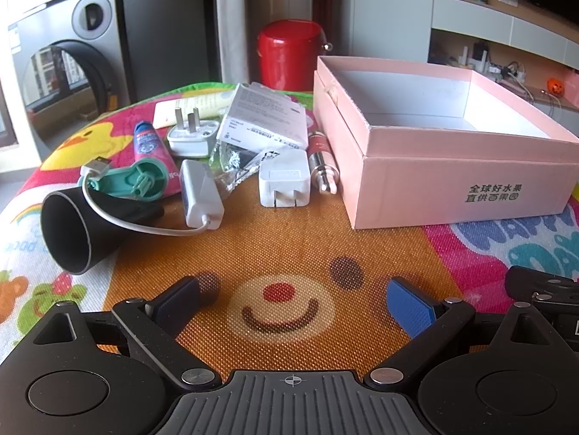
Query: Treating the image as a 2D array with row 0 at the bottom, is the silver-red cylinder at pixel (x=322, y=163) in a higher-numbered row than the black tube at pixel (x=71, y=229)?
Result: Yes.
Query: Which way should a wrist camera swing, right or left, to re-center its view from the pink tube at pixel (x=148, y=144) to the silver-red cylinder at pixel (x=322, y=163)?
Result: Right.
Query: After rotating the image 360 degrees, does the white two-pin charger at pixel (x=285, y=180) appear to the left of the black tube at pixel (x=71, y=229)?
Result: No.
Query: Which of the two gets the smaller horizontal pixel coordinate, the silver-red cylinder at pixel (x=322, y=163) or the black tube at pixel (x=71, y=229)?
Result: The black tube.
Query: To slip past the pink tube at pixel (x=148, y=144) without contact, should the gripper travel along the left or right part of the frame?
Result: Right.
